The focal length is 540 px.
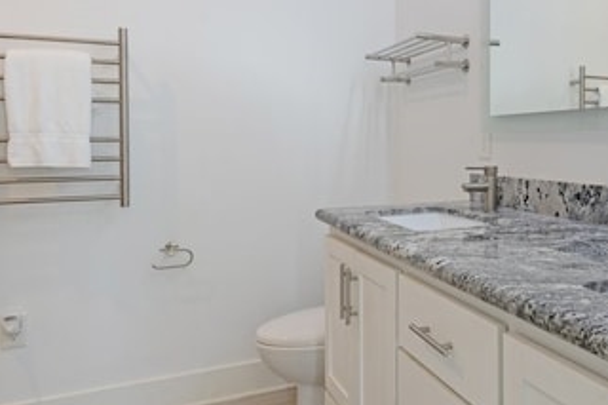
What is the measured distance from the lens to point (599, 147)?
136cm

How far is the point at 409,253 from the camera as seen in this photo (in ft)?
3.58

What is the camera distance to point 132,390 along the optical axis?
2394mm

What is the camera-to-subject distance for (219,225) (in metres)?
2.44

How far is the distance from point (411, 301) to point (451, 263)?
218 millimetres

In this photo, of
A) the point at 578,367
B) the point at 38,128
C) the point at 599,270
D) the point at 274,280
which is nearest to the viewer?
the point at 578,367

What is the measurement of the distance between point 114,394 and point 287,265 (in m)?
0.79

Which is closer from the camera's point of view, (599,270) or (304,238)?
(599,270)

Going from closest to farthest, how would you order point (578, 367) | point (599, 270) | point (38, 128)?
point (578, 367)
point (599, 270)
point (38, 128)

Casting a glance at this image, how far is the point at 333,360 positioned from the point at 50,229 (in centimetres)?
121

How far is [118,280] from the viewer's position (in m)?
2.36

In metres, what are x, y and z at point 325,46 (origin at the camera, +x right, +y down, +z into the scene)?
(0.11, -0.72, 2.46)

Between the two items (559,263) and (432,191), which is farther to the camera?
(432,191)

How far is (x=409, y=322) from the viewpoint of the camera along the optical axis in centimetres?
117

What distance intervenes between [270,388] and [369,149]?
1.14 metres

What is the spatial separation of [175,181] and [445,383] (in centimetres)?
162

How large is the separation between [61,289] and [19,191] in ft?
1.30

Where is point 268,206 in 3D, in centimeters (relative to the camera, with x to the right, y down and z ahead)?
(-13, 1, 249)

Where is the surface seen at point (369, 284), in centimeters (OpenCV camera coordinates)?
(18, 21, 140)

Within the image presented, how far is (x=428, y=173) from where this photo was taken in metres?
2.28

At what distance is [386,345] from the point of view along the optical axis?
4.29 ft

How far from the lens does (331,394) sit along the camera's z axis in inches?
69.7

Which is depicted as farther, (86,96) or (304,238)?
(304,238)
